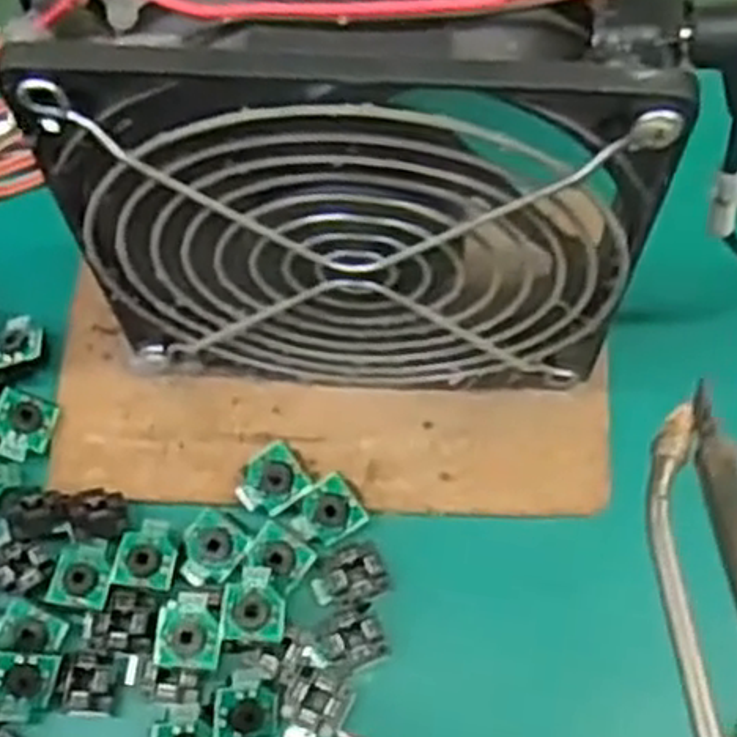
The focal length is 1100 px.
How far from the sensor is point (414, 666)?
0.28 metres

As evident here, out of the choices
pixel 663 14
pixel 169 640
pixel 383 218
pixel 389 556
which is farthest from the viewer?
pixel 389 556

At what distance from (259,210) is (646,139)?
7.6 centimetres

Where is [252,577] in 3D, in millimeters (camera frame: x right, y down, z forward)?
(-28, 50, 258)

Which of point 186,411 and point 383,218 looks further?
point 186,411

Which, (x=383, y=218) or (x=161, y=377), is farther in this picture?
(x=161, y=377)

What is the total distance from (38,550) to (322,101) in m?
0.14

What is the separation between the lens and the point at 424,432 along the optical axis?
28.7cm

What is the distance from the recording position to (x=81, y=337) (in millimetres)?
299

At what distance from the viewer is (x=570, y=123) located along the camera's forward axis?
7.60 inches

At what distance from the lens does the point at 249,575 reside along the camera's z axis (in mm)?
258

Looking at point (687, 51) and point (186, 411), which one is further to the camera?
point (186, 411)

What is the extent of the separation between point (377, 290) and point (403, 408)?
0.06 m

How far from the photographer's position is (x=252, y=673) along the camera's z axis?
25.2cm

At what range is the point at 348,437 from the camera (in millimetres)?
286

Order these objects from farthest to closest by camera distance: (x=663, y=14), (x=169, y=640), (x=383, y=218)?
(x=169, y=640) > (x=383, y=218) > (x=663, y=14)

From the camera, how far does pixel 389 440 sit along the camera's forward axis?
0.29 meters

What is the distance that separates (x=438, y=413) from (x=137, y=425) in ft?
0.26

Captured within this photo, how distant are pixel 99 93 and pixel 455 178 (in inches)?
2.59

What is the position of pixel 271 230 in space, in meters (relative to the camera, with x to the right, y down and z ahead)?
(-0.020, -0.028, 0.224)

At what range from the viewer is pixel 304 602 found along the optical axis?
0.27m

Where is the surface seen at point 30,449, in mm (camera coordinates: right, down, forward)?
(-87, 21, 281)

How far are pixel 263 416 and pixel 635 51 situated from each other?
144 mm
